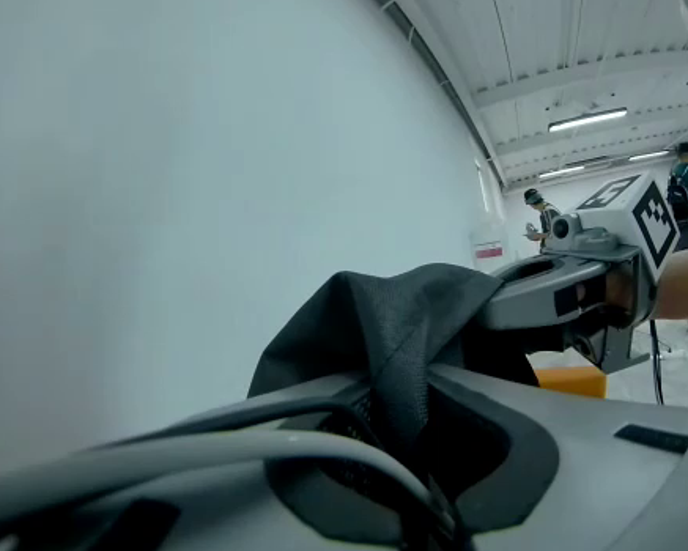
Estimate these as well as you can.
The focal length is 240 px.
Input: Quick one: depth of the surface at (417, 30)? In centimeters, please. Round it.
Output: ~103 centimeters
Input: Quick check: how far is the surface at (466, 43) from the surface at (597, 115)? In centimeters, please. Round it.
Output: ~209 centimeters
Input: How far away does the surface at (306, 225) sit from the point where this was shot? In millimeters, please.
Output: ~497 millimeters
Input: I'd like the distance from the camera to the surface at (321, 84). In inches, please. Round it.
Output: ~22 inches
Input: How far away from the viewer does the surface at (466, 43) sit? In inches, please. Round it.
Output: ~48 inches
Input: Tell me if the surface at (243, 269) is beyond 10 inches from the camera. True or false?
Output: True
